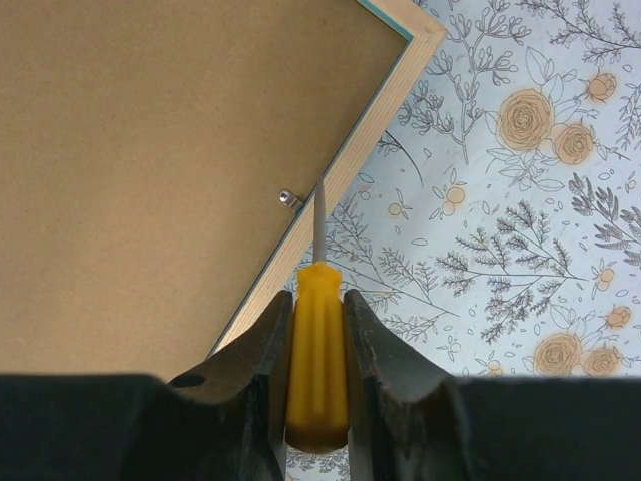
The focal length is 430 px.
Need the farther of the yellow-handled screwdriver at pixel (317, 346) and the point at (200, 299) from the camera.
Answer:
point at (200, 299)
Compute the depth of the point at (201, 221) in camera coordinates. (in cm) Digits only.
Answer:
26.3
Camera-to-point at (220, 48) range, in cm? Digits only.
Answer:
24.1
